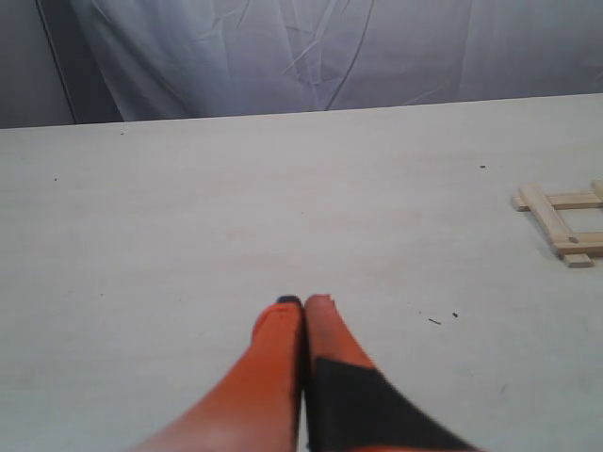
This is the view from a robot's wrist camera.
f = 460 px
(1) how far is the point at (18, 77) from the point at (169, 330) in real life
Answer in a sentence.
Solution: They're about 71.7 cm apart.
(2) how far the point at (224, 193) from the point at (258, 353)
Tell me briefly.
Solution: Around 42.1 cm.
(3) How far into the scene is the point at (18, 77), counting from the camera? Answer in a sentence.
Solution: Its depth is about 83.9 cm.
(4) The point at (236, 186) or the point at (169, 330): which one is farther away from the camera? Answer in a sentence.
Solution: The more distant is the point at (236, 186).
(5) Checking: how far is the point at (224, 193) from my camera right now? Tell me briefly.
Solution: Estimated at 49.9 cm.
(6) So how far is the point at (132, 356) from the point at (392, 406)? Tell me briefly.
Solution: Close to 29.6 cm.
